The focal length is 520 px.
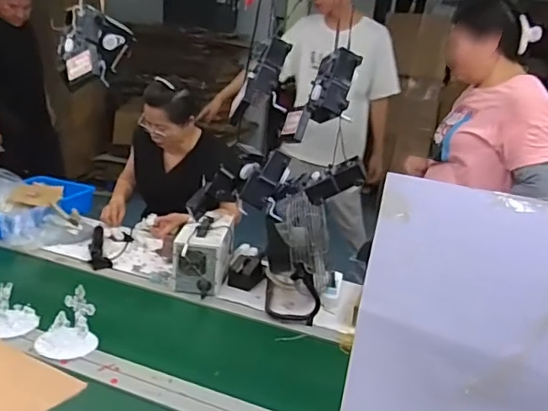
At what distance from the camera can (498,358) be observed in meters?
0.79

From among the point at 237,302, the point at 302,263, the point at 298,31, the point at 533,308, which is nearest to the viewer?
the point at 533,308

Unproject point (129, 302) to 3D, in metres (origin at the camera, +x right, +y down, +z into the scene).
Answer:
(-0.367, 0.248, 1.313)

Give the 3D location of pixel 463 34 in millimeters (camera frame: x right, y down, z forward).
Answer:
(611, -554, 1736)

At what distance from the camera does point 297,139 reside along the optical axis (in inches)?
31.12

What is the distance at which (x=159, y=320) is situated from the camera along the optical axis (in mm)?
1303

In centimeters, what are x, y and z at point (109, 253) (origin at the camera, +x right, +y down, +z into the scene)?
(-50.8, 14.8, 159.8)

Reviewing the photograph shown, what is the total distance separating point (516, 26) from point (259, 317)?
3.913ft

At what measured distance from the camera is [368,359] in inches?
34.99

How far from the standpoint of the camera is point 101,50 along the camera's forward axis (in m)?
0.96

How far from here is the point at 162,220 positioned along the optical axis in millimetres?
1750

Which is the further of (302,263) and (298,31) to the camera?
(298,31)

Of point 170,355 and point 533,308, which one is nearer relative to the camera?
point 533,308

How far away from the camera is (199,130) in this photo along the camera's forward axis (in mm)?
1844

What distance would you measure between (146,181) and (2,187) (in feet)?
1.66

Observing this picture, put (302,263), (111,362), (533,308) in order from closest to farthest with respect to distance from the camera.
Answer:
(533,308) → (111,362) → (302,263)

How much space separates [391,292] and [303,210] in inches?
22.23

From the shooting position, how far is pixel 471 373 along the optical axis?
0.82m

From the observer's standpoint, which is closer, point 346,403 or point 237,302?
point 346,403

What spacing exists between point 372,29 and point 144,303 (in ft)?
5.84

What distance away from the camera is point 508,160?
1550 mm

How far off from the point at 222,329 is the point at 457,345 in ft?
2.06

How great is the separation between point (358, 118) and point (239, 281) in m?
1.41
